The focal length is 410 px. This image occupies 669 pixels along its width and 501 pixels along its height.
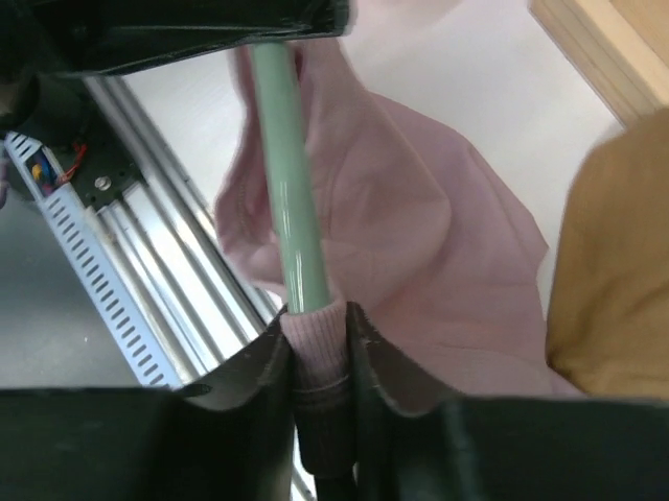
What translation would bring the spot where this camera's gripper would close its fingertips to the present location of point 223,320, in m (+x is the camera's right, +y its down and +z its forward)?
(-0.100, 0.042, 0.232)

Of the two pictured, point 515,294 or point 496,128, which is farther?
point 496,128

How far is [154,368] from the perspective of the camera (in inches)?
15.44

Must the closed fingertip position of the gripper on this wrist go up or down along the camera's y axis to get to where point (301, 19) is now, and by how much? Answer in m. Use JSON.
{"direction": "up", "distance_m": 0.087}

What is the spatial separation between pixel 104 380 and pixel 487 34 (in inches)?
18.85

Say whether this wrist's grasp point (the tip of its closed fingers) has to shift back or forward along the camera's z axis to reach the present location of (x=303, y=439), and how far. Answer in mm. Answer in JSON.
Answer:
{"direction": "back", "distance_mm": 48}

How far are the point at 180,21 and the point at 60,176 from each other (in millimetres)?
398

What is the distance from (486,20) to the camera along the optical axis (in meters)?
0.344

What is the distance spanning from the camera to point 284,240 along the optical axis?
4.38 inches

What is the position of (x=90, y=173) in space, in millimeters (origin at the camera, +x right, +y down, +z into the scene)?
(-250, -82, 416)

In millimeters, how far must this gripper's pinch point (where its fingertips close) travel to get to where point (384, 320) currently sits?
167

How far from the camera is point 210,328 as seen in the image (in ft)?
1.256

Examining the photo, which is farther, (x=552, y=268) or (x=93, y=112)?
(x=93, y=112)

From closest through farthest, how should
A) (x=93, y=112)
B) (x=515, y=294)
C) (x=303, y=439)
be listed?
(x=303, y=439) → (x=515, y=294) → (x=93, y=112)

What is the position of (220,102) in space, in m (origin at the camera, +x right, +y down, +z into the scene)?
(-0.111, -0.147, 0.396)

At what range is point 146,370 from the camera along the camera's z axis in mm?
394

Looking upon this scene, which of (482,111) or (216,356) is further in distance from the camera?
(216,356)

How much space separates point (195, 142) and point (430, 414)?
41.2 cm

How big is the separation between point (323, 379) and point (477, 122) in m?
0.302

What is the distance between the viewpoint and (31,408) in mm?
33

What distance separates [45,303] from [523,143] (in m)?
0.487

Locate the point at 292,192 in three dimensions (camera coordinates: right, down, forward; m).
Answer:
(-0.012, -0.017, 0.113)

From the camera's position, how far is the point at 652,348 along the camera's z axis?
25.6cm

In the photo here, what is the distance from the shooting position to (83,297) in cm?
41.5

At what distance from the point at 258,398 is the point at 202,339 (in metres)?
0.338

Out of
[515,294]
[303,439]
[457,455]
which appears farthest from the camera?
[515,294]

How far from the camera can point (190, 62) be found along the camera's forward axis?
0.407m
